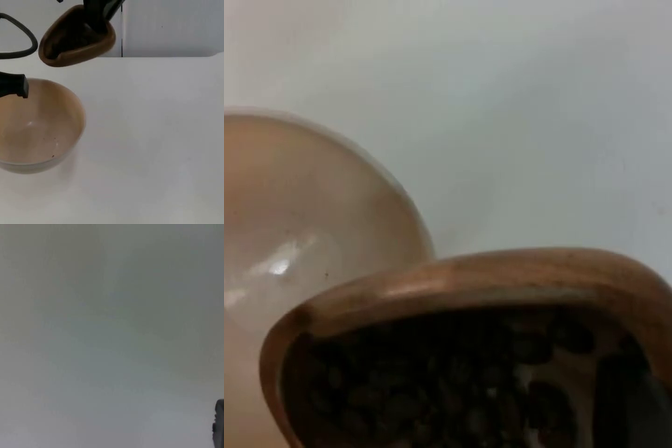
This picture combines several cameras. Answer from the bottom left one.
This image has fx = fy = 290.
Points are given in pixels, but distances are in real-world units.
Give an estimate of the distance between the spot at 30,402 and the spot at 49,337. About 0.065 metres.
How much distance separates the camera from the spot at 183,423? About 0.272 metres.
Say the depth of the spot at 0,386. About 0.280 metres.
Measure the straight-line distance from the spot at 0,386 to the spot at 163,295. About 0.178 metres.
How far does the spot at 183,423 sit from the spot at 30,397? About 0.149 metres.
Find the depth of the spot at 30,402. About 0.279 metres.
0.2 metres — is the spot at 30,397 closer than that to the camera? No.
What's the distance from my viewpoint to the spot at 216,322? About 0.267 metres.
